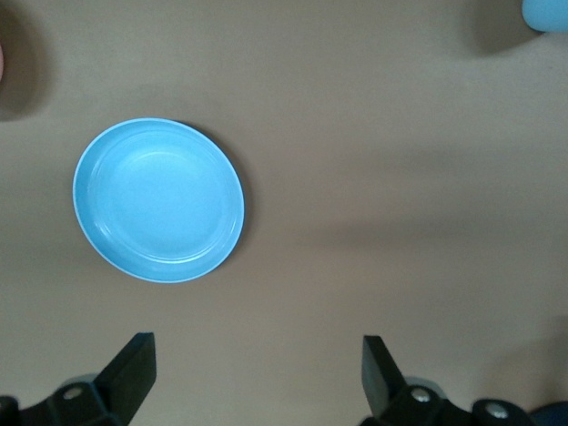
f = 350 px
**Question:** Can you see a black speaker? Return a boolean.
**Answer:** False

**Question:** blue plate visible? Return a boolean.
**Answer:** True

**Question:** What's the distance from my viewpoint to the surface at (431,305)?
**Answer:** 0.463 m.

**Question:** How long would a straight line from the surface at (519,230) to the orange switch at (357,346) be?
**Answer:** Can't see any orange switch.

